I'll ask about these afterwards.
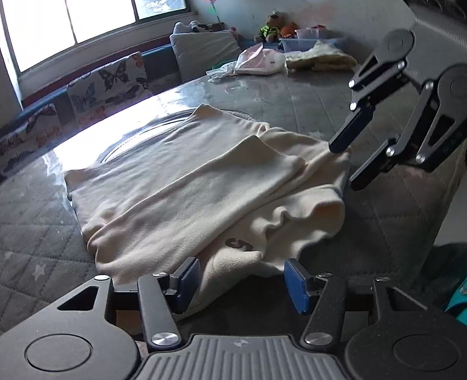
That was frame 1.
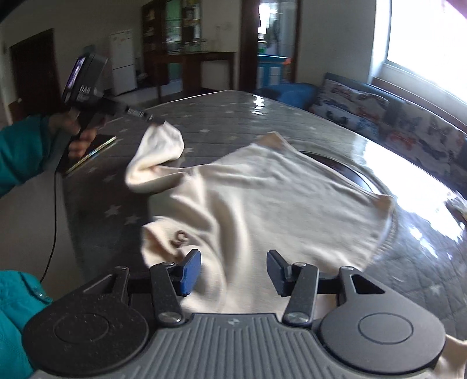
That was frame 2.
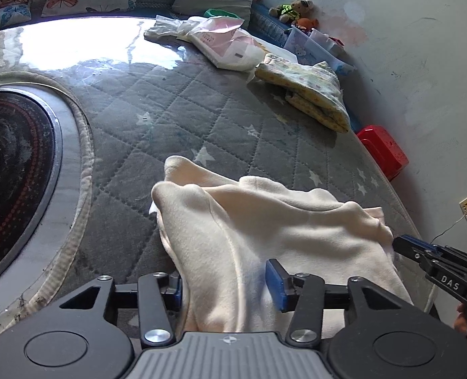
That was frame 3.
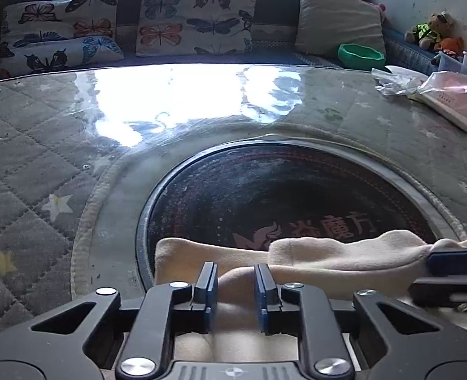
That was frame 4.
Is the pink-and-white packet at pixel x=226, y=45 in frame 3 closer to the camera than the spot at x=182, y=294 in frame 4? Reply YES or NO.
NO
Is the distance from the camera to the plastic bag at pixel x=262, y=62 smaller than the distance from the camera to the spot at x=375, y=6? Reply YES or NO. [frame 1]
YES
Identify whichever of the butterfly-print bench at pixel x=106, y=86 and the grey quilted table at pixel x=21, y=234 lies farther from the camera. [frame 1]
the butterfly-print bench
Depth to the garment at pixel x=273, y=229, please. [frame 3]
around 191 millimetres
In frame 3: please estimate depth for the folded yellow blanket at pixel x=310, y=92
around 377 millimetres
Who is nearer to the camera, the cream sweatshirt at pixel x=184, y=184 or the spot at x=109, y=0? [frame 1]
the cream sweatshirt at pixel x=184, y=184
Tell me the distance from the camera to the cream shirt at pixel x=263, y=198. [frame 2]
around 310 millimetres
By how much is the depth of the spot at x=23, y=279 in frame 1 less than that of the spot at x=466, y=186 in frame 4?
86 millimetres
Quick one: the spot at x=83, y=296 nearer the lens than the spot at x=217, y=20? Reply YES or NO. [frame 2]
YES
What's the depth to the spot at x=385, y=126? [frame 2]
around 1380 millimetres
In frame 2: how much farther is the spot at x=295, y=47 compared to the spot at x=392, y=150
around 493 millimetres
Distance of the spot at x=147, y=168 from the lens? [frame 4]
around 268 millimetres
